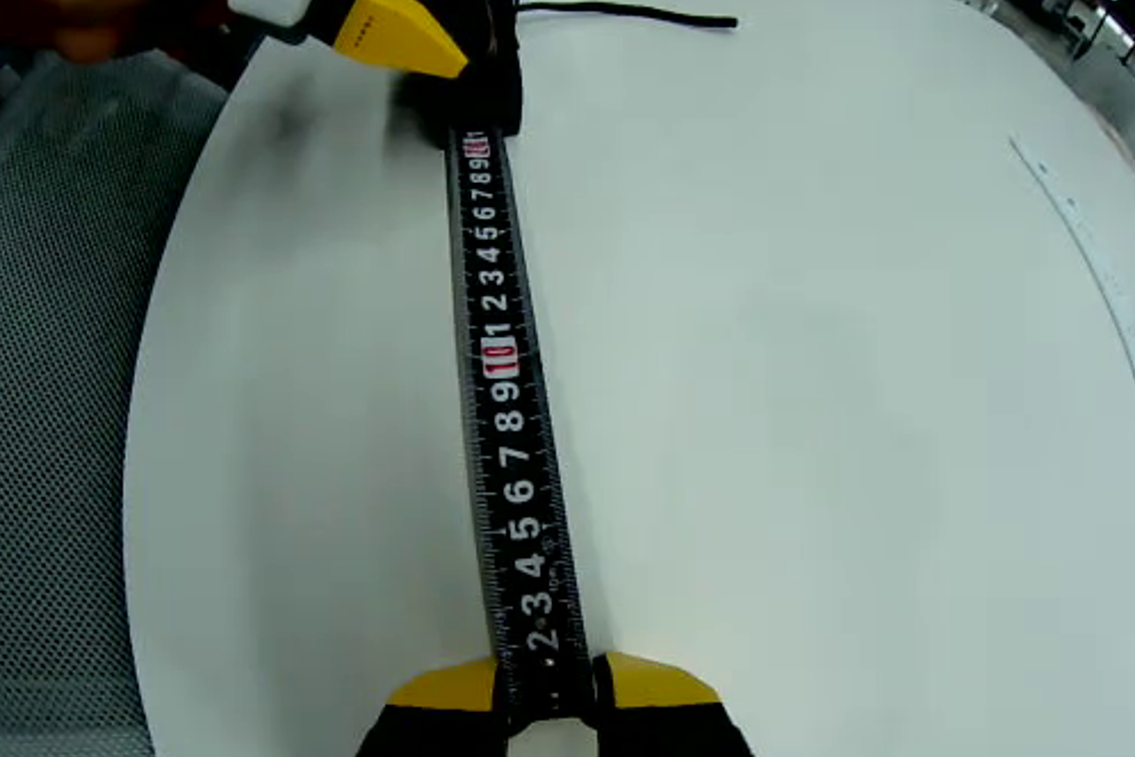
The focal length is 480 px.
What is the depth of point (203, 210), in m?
0.190
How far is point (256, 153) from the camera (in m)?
0.198
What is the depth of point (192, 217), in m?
0.189
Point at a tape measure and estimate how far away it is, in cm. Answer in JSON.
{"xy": [527, 562], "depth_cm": 11.7}
